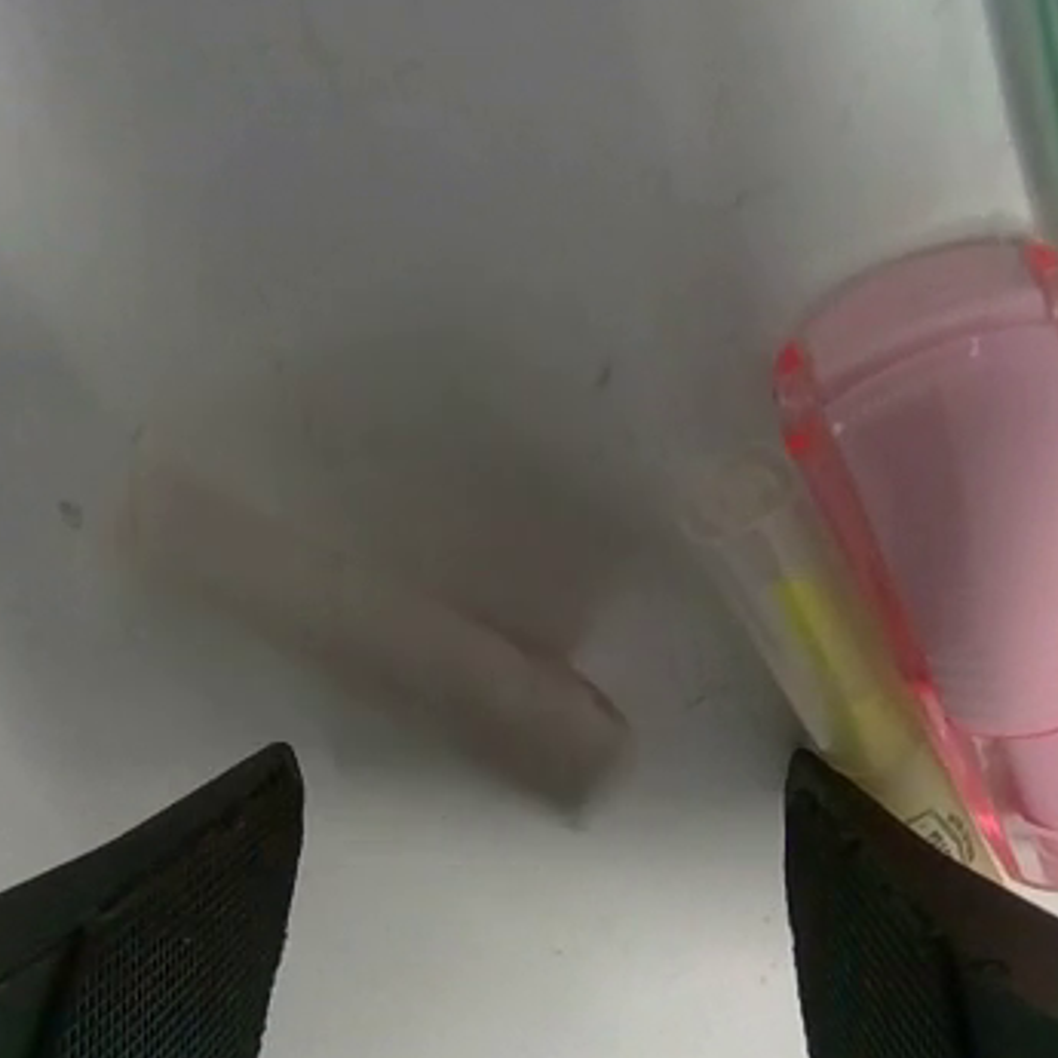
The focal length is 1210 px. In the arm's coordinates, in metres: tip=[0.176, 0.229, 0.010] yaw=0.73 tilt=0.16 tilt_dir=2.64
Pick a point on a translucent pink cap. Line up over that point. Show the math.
Translucent pink cap: pixel (952, 421)
Spot straight below the gripper: (538, 769)
Error right in the picture ≈ 0.037 m
Error up in the picture ≈ 0.057 m
Picture right, in the arm's axes = (cos(yaw), sin(yaw)) = (cos(0.73), sin(0.73)) = (0.745, 0.667)
Picture up, in the arm's axes = (-sin(yaw), cos(yaw)) = (-0.667, 0.745)
Move = error right * picture right + error up * picture up = 0.037 * (0.745, 0.667) + 0.057 * (-0.667, 0.745) = (-0.010, 0.067) m
New position = tip + move = (0.176, 0.229) + (-0.010, 0.067) = (0.166, 0.296) m
Distance to move = sqrt((-0.010)^2 + 0.067^2) = 0.068 m
Lined up before the move (within 0.02 m)? 0.068 >= 0.02, so no
